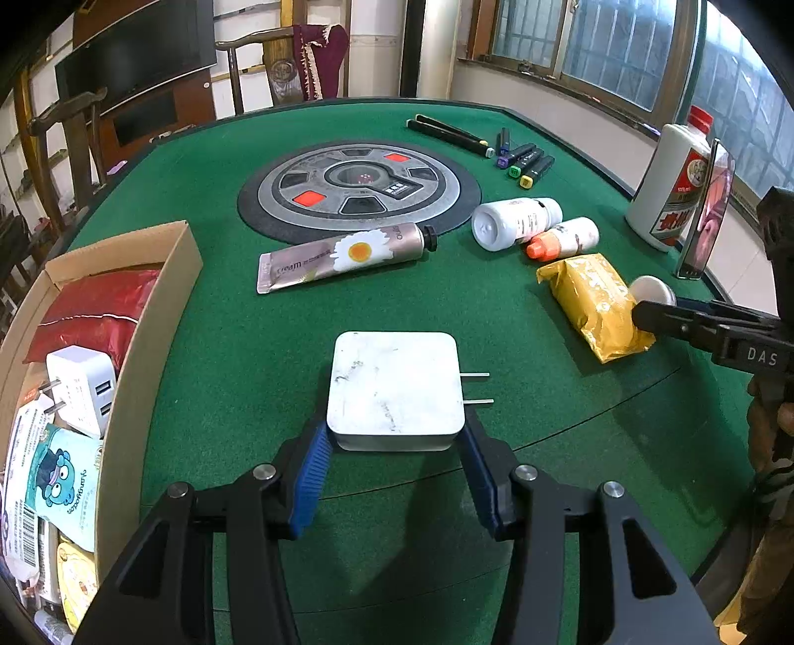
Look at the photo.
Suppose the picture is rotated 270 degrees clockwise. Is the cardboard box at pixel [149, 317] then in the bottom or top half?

bottom

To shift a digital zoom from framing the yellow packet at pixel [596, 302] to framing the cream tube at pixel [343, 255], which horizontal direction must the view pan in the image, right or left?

left

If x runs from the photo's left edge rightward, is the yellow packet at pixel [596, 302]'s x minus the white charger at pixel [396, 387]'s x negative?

no

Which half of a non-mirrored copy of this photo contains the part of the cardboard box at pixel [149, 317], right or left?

left

